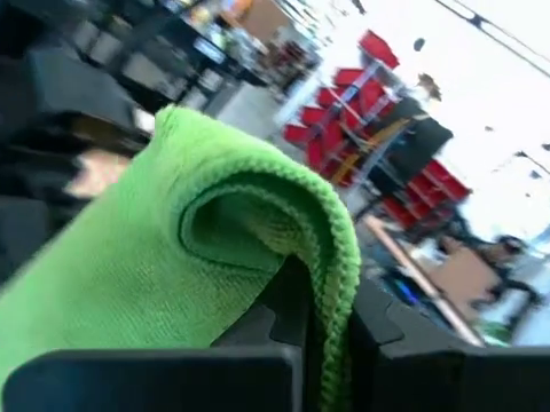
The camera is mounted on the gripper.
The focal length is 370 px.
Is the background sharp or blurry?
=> Blurry and out of focus
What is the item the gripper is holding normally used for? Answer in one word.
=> Cleaning
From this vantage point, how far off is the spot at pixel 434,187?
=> approx. 3.24 m
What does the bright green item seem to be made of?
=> It seems to be made of a soft, fuzzy fabric such as microfiber.
